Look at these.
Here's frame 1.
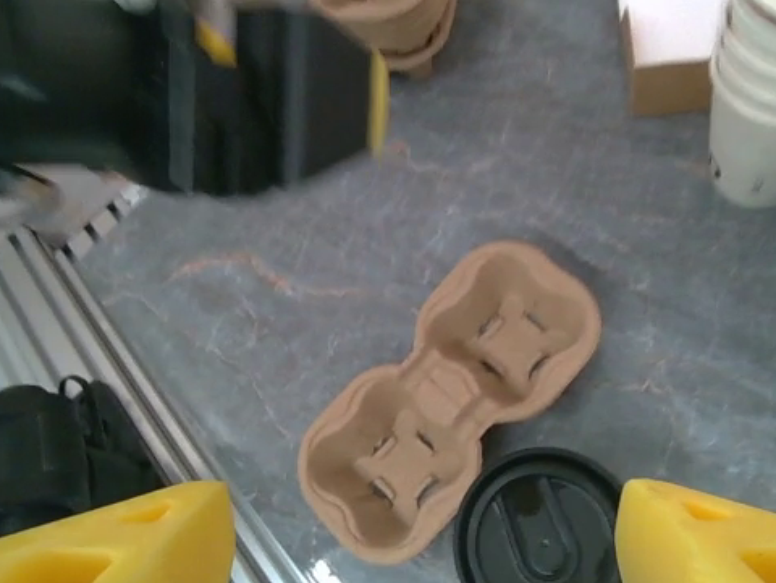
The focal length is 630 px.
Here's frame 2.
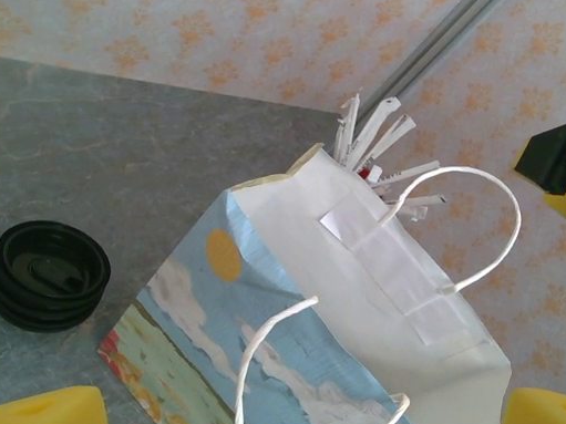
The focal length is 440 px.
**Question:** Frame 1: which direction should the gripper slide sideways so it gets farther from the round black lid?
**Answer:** left

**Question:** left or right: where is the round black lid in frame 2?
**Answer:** left

